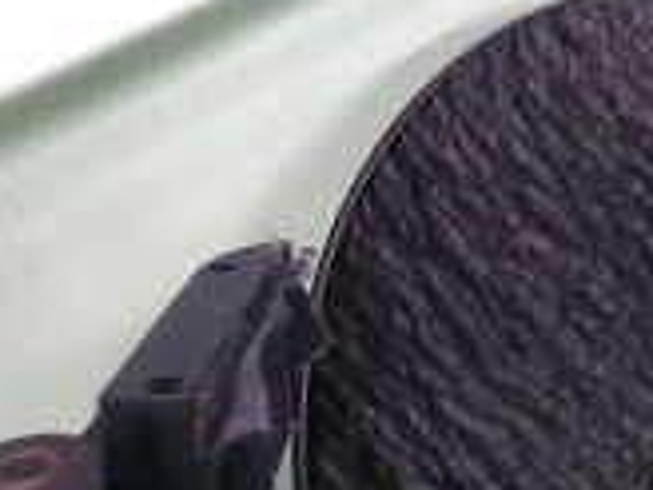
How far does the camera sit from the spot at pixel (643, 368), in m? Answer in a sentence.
The z-distance from the camera to the spot at pixel (643, 368) is 0.17 m.
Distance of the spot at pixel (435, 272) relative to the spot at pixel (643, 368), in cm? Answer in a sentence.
A straight line from the spot at pixel (643, 368) to the spot at pixel (435, 272) would be 5 cm long.
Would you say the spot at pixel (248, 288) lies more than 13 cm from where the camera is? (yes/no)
no
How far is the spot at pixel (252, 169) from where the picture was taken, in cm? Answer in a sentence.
The camera sees the spot at pixel (252, 169) at a depth of 19 cm.
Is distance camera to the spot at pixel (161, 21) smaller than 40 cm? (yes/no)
yes
